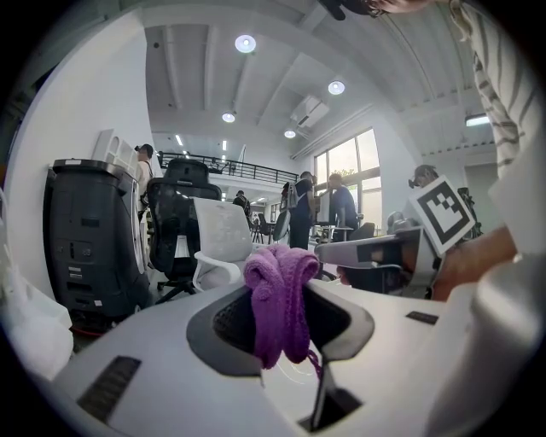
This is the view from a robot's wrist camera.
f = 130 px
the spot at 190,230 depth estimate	0.80 meters
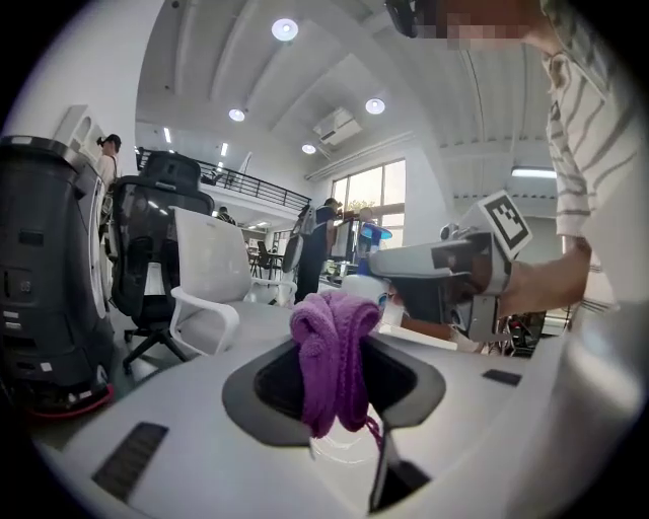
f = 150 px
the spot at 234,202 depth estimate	4.75 meters
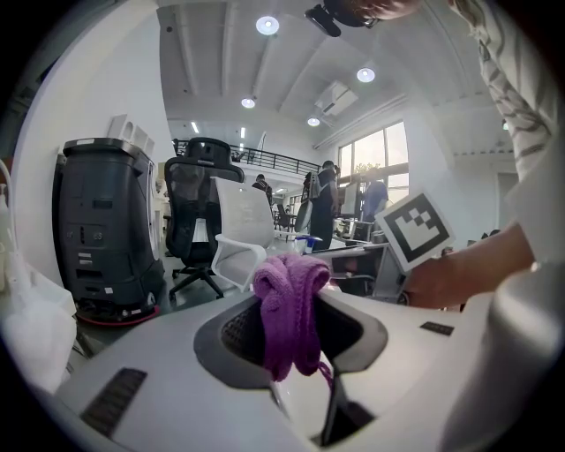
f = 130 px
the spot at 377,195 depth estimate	1.60 meters
